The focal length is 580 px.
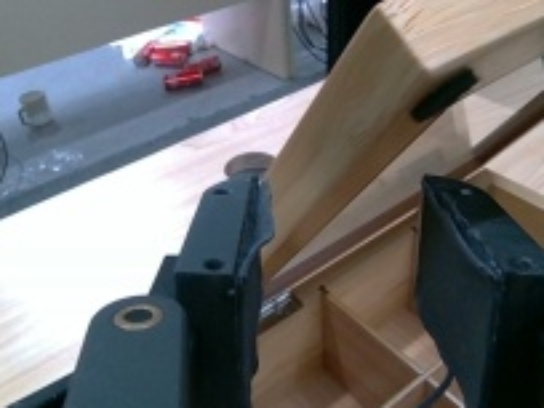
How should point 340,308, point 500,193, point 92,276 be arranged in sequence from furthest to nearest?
point 92,276, point 500,193, point 340,308

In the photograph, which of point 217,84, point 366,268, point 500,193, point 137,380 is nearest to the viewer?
point 137,380

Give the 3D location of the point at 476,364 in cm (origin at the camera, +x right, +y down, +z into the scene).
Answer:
(2.7, 2.1, 7.7)

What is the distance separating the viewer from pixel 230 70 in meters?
2.27

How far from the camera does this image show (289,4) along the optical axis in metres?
2.02

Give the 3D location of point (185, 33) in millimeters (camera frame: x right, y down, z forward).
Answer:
(-384, -763, 2583)

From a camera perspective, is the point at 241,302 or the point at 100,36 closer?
the point at 241,302

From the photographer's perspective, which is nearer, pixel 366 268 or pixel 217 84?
pixel 366 268

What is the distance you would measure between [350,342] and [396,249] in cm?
6.1

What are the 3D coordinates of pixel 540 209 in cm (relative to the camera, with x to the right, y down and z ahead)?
(15.7, 0.3, 33.4)

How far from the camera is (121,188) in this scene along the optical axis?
51.6 cm

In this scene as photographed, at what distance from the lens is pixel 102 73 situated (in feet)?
7.64

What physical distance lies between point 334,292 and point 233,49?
2225 mm

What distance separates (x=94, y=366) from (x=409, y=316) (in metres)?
0.32

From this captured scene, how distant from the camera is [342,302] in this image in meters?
0.29

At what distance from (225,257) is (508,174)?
1.502 ft

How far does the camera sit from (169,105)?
2066 mm

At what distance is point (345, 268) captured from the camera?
304 mm

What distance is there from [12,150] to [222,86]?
757mm

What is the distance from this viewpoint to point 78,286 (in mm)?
420

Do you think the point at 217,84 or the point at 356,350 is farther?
the point at 217,84

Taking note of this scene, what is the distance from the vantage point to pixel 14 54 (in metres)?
1.55

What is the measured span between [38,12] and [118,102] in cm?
60.1
